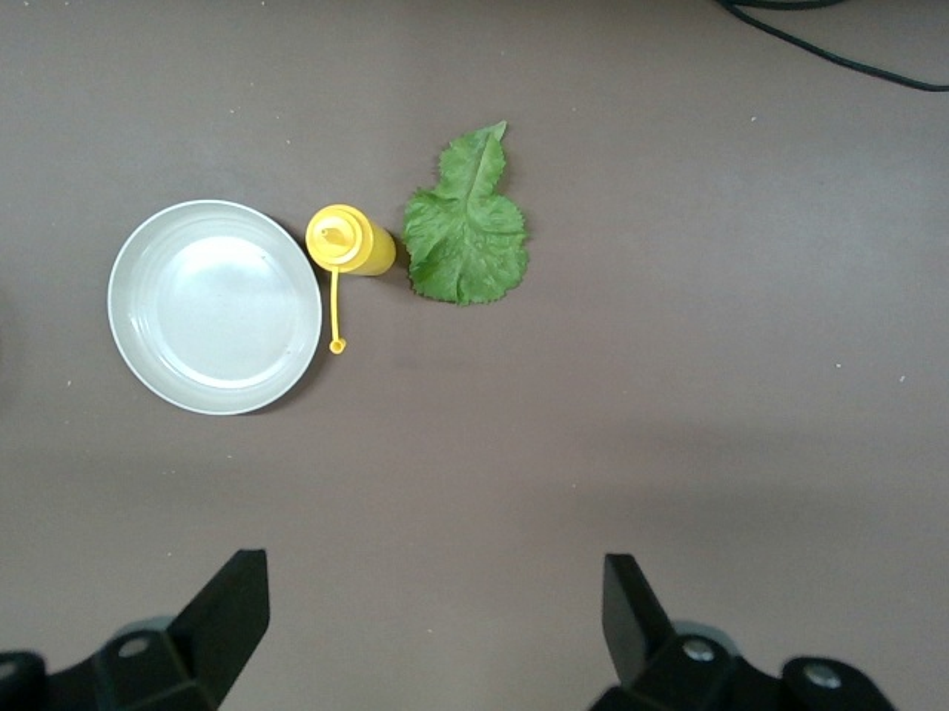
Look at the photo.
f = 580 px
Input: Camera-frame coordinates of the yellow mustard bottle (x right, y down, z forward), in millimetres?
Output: (-90, -79, 395)
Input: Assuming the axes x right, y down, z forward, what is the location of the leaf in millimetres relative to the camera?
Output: (-14, -116, 531)
